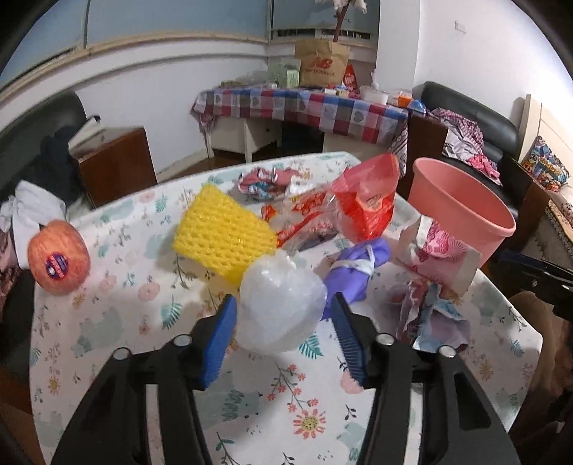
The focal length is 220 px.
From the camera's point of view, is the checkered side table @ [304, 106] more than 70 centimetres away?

yep

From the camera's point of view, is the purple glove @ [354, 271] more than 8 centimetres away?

yep

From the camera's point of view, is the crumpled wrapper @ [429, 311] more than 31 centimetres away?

nope

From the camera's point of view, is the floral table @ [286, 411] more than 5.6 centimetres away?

yep

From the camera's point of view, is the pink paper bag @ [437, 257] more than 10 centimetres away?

yep

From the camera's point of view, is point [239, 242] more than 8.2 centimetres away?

yep

